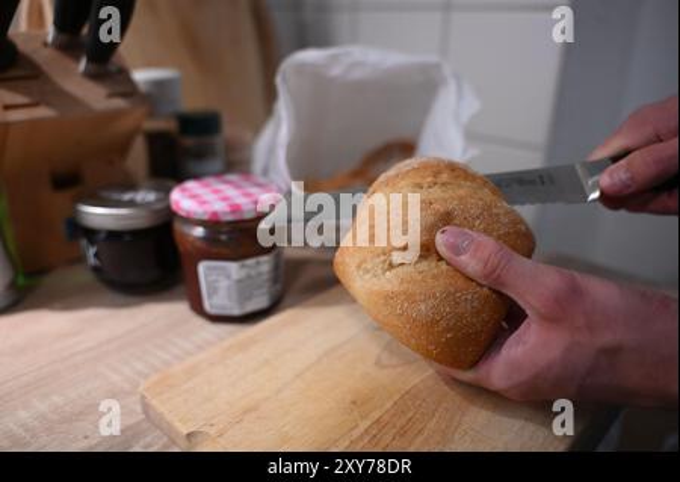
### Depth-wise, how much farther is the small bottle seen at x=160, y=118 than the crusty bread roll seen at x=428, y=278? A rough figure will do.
around 0.22 meters

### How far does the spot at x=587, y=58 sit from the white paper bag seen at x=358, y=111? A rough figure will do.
around 0.20 meters

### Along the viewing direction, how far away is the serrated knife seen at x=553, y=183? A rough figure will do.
around 0.45 meters

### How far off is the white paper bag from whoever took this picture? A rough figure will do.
around 0.63 meters

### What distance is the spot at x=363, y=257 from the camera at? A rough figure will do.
around 0.41 meters

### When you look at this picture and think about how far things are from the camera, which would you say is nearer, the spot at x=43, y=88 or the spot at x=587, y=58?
the spot at x=43, y=88

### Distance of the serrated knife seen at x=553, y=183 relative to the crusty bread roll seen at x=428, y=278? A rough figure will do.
around 0.12 meters

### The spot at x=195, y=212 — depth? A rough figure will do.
around 0.45 meters

